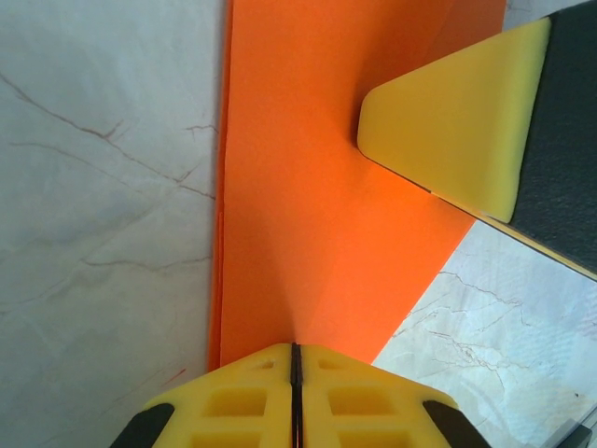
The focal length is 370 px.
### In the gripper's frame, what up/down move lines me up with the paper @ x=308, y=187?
4.2 centimeters up

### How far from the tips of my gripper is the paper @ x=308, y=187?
Approximately 4.5 centimeters

